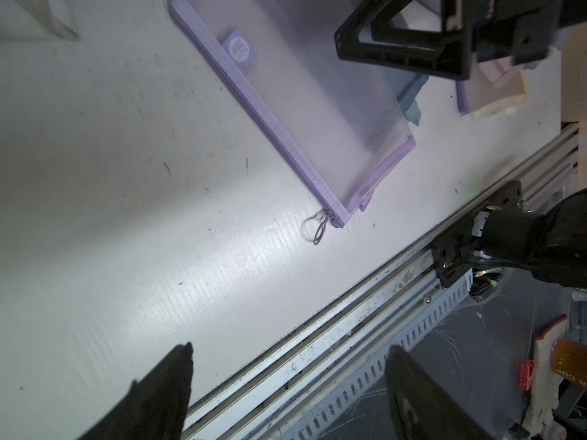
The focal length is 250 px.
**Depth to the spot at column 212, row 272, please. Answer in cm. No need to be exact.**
Approximately 21 cm.

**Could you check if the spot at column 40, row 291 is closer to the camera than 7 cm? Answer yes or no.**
no

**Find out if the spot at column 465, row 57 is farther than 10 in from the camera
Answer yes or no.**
no

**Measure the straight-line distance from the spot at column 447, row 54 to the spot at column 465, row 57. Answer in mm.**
The distance is about 10 mm.

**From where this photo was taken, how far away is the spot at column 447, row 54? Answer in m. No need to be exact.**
About 0.13 m.

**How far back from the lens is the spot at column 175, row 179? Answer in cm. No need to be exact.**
Its depth is about 19 cm.

